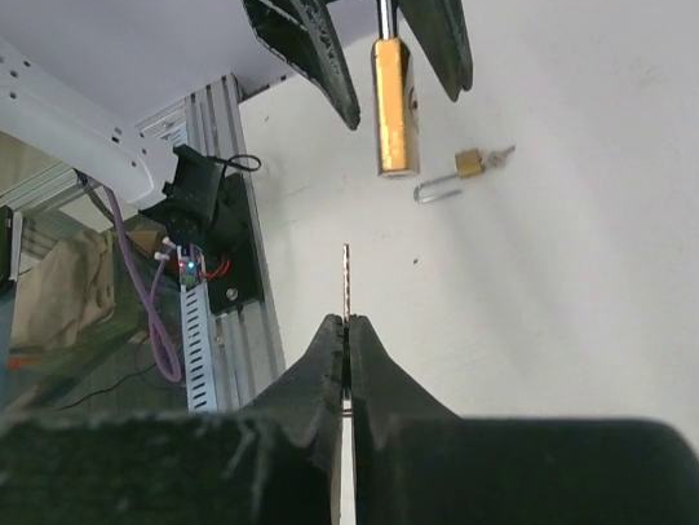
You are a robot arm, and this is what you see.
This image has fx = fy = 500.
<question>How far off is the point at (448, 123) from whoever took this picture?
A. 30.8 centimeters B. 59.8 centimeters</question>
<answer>B. 59.8 centimeters</answer>
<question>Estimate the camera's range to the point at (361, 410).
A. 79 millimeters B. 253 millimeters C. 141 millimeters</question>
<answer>A. 79 millimeters</answer>
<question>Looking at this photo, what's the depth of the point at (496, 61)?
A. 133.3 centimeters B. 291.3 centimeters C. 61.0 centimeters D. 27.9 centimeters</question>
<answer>C. 61.0 centimeters</answer>
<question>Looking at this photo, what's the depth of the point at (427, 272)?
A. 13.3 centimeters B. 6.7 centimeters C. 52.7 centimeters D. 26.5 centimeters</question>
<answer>C. 52.7 centimeters</answer>
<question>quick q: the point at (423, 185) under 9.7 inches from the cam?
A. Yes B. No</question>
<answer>B. No</answer>
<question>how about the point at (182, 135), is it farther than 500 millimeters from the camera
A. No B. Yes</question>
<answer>B. Yes</answer>
